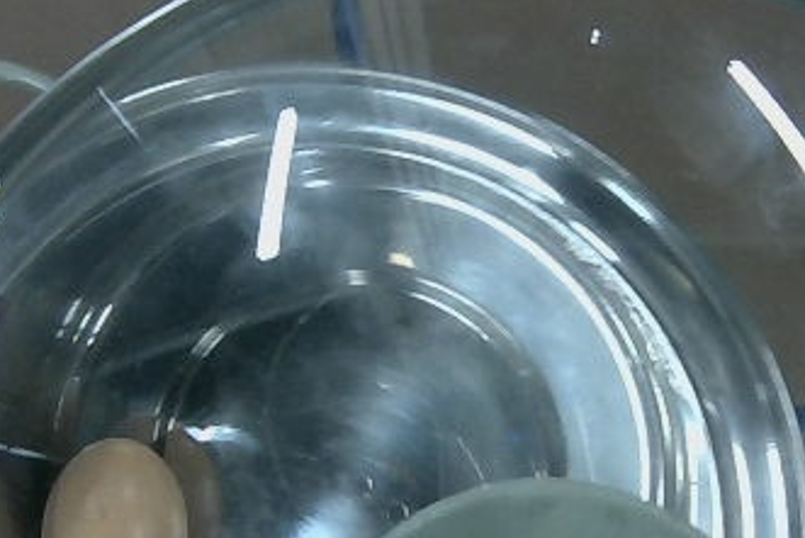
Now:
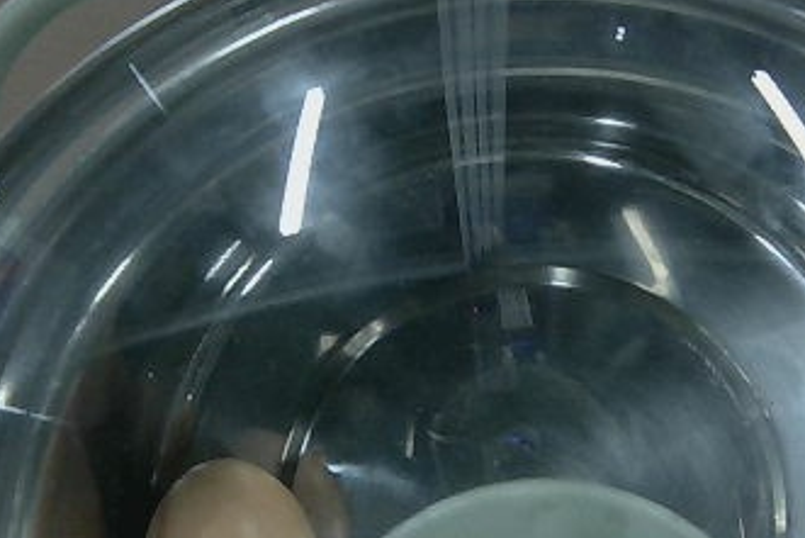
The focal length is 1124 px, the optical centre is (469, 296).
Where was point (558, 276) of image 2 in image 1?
[355, 277]
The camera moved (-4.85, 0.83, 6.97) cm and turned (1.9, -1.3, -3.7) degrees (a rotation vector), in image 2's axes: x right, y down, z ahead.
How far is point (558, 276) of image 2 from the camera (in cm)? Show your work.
Match in image 1: (355, 277)
Lens distortion: small
Corrected for the turn = (355, 277) rotated by (-1.9, 1.3, 3.7) degrees = (381, 308)
Disparity in x = 381 - 558 = -177 px
Pixels from centre = 381 - 469 = -88 px
Depth = (focal length · move right - pixels from centre · move ahead) / disparity = (1124 · (-4.85) - (-88) · 6.97) / (-177) = (-5451.4 - (-613.36)) / (-177) = -4838.04 / (-177) = 27.3 cm
